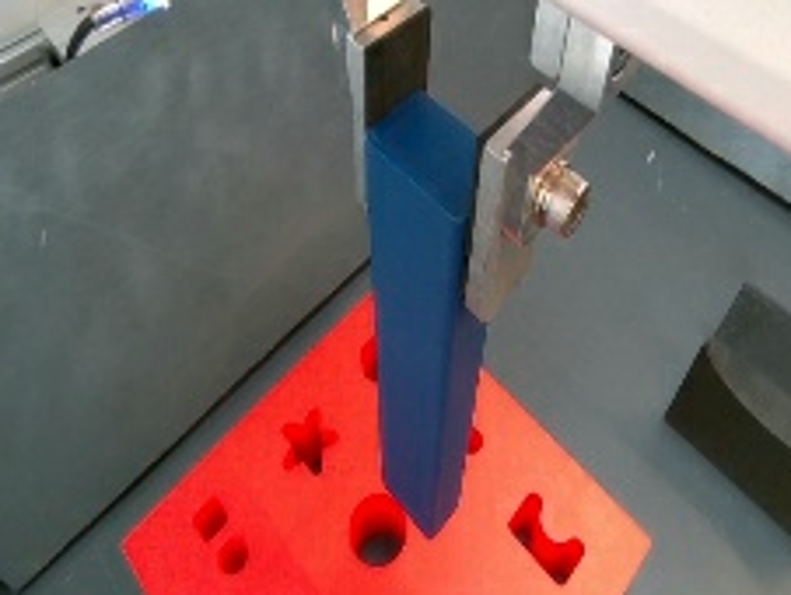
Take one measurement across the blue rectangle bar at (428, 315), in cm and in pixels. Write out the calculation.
Actual size: about 14.7 cm
Edges: (420, 96), (436, 529)
Size in the image = sqrt((436 - 420)^2 + (529 - 96)^2) = 433 px
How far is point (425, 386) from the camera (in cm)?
17.8
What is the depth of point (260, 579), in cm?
31.9
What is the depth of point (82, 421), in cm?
37.8
